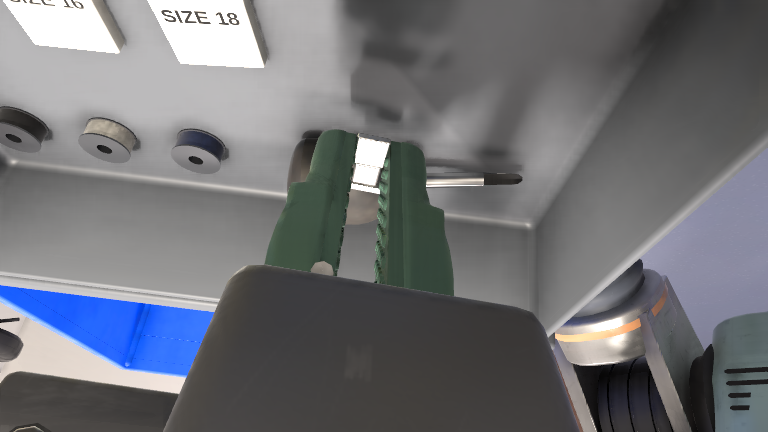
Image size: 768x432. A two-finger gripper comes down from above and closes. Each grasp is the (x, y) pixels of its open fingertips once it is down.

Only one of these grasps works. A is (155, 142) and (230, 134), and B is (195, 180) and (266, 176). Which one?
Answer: A

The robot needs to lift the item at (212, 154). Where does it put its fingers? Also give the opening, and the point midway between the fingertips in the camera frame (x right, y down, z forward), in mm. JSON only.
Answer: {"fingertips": [[160, 145], [240, 149]], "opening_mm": 37, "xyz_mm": [-80, -30, 230]}

